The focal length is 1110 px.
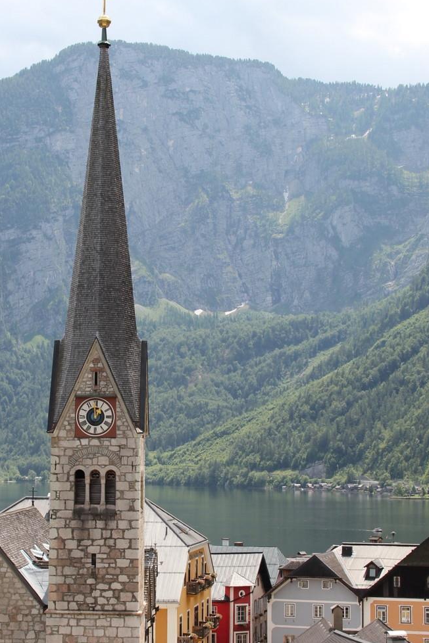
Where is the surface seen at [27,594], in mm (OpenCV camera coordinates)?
(-5326, 7809, 31173)

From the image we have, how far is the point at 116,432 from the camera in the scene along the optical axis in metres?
31.7

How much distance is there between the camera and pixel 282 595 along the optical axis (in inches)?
2804

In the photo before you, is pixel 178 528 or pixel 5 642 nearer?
pixel 5 642

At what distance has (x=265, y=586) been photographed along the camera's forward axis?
243 ft

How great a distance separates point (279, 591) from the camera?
71224 mm

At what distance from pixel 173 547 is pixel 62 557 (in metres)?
25.9

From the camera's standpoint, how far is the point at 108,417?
31782 mm

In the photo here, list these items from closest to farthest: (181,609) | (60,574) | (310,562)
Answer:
(60,574) → (181,609) → (310,562)

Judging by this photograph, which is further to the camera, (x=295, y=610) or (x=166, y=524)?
(x=295, y=610)

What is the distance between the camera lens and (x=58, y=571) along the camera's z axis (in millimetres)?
30990

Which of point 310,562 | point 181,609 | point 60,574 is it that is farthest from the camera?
point 310,562

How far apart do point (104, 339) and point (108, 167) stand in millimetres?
5572

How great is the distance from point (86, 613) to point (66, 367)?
715 cm

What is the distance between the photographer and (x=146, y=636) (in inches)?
1315

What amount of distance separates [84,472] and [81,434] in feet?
3.61

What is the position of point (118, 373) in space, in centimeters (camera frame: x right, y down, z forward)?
(-279, 151, 3219)

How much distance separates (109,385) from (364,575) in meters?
44.6

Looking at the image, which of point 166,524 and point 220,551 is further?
point 220,551

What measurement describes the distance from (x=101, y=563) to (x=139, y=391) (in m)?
5.12

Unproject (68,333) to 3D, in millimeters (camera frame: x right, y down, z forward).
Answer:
(-4367, 364, 33053)

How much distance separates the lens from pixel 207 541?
62334 mm

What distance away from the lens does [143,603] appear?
31.6 m
